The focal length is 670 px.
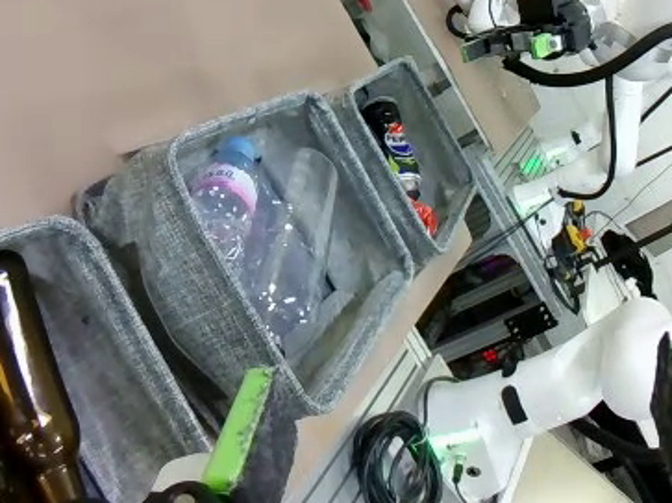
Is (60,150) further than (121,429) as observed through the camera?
Yes

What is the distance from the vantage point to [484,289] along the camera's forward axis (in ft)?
7.962

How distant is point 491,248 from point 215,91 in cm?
157.2

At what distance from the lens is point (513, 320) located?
2.144 meters

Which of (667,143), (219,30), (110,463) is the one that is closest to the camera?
(110,463)

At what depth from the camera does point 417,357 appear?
3.588 ft

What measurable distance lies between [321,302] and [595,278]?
6.741 feet

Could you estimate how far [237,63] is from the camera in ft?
2.423

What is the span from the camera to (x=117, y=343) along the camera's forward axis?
39.2 centimetres

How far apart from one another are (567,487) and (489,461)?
0.271m

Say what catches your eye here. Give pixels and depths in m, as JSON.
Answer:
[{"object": "Bottle basket", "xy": [136, 330], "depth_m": 0.385}]

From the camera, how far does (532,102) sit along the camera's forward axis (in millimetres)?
2630

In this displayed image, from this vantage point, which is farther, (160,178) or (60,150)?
(60,150)

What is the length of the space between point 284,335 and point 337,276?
0.402ft

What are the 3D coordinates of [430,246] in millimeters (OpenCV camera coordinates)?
(103, -4, 730)

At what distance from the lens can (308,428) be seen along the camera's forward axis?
0.578m

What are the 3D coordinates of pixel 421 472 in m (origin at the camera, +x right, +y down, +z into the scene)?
(0.120, 0.319, 0.927)

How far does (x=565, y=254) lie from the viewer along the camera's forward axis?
2.168 m
